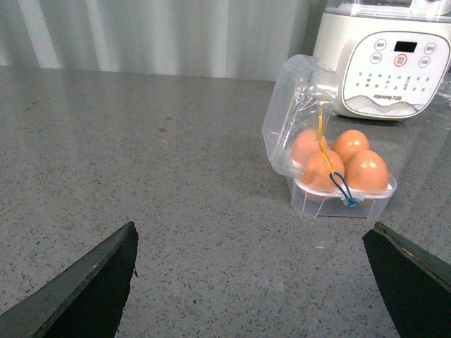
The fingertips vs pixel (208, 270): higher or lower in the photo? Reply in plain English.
The fingertips are higher in the photo.
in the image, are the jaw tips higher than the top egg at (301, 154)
No.
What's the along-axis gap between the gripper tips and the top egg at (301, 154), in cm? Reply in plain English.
Looking down the gripper's axis, the fingertips are behind the top egg at (301, 154) by 14.6 cm.
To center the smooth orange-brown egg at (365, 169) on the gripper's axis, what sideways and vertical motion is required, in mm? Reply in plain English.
The in-plane displacement from the gripper axis to the smooth orange-brown egg at (365, 169) amounts to 118 mm to the right and 53 mm down.
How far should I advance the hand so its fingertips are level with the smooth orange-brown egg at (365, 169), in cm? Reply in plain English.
For the fingertips to be even with the smooth orange-brown egg at (365, 169), the arm must advance 14.2 cm.
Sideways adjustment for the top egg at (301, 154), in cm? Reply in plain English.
The left/right gap between the gripper fingers and the top egg at (301, 154) measures 5.8 cm to the right.
